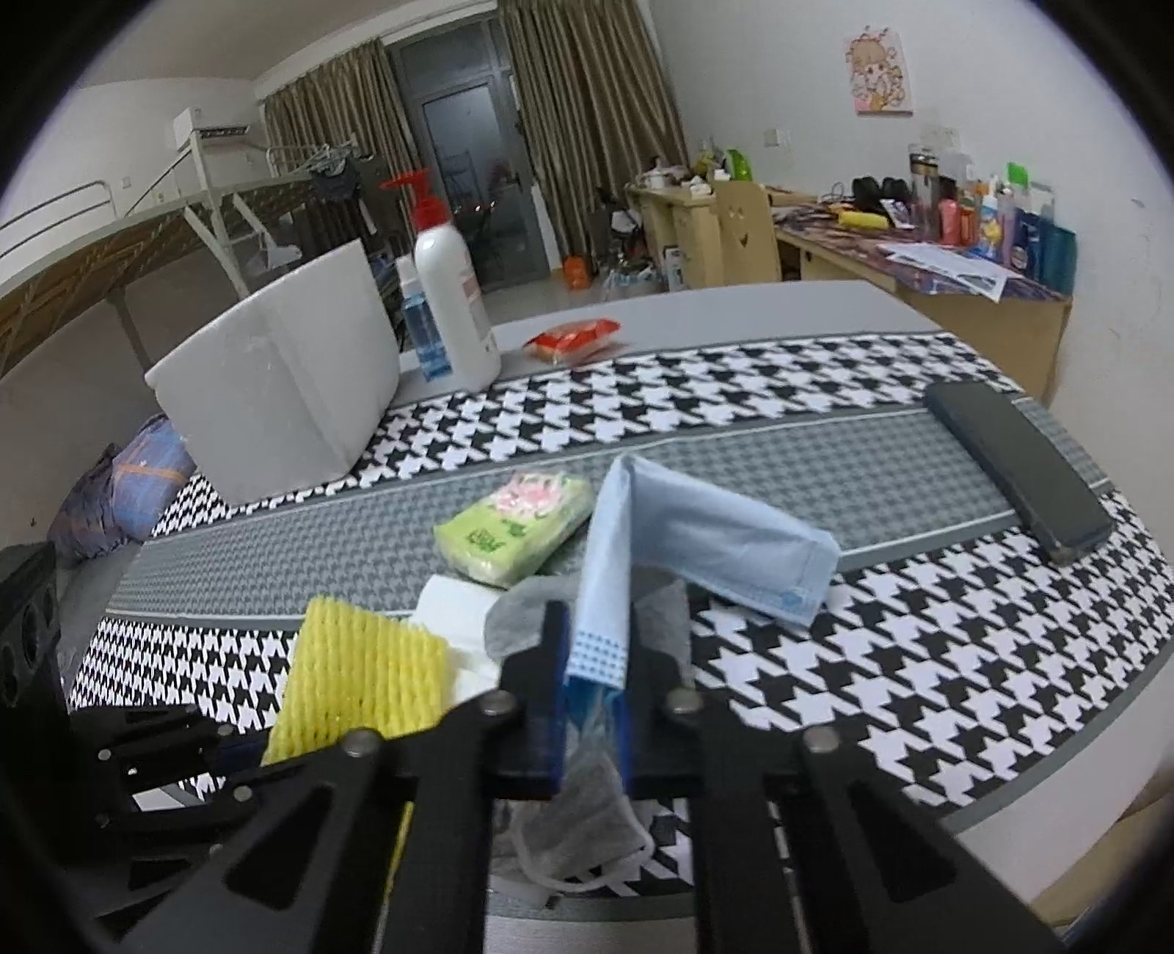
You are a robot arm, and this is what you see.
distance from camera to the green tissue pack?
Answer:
Its depth is about 21.4 cm.
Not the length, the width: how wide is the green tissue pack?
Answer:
I'd put it at 7.7 cm.
